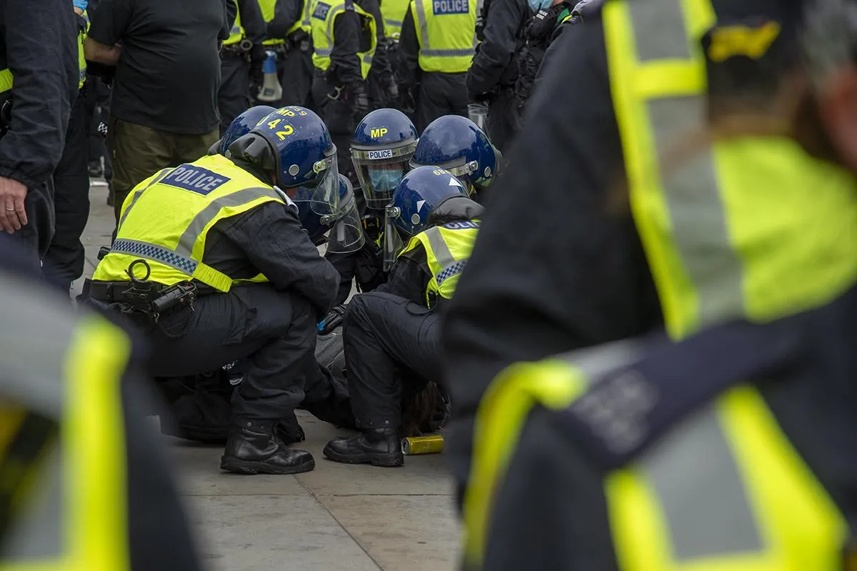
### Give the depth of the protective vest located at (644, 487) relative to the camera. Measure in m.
Somewhere near 3.18 metres.

